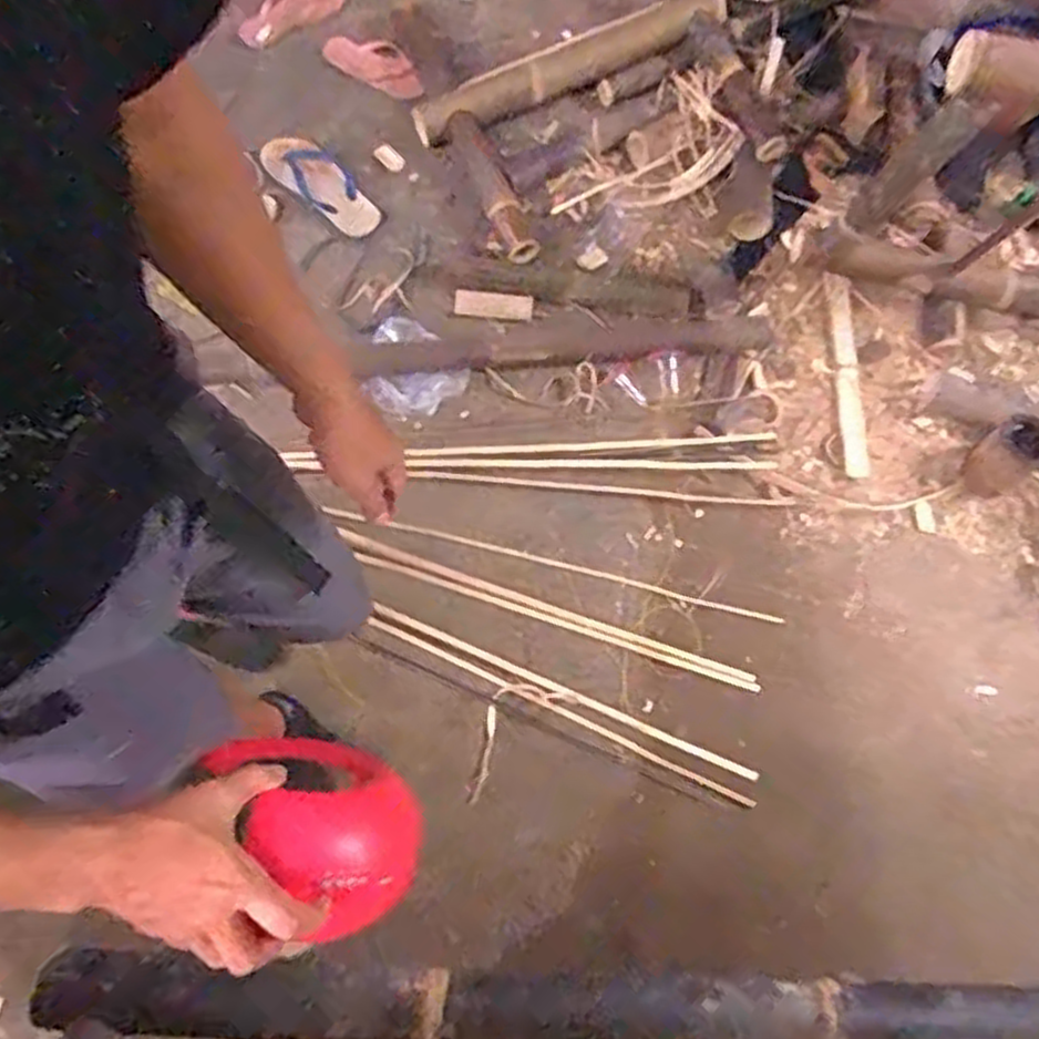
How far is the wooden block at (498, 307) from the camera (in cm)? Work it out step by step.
Edge pixels: (453, 302), (533, 310)
Physical size: about 15.4 cm
Size in pixels = sqrt((533 - 453)^2 + (310 - 302)^2) = 80 px
Focal length: about 870 px
Distance = focal length * physical size / size in pixels = 870 * 15.4 / 80 = 167.5 cm
